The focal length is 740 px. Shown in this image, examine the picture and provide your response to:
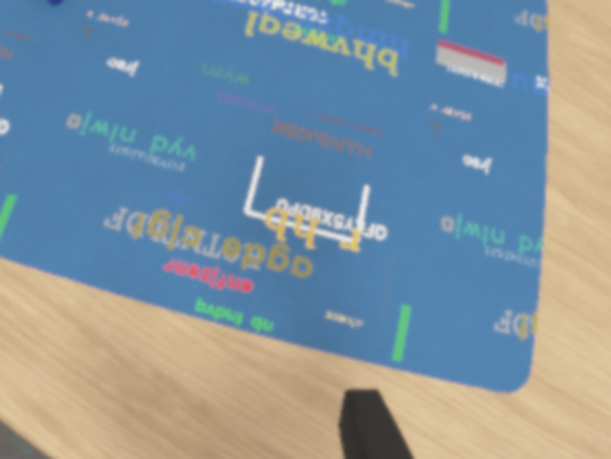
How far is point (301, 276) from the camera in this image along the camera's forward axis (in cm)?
33.9

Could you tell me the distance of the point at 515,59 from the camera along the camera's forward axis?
41.2cm

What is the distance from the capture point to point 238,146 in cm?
35.7

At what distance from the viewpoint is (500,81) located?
40.4cm

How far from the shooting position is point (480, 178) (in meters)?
0.377

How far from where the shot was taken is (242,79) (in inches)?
14.62

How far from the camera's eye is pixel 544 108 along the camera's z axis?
1.322ft
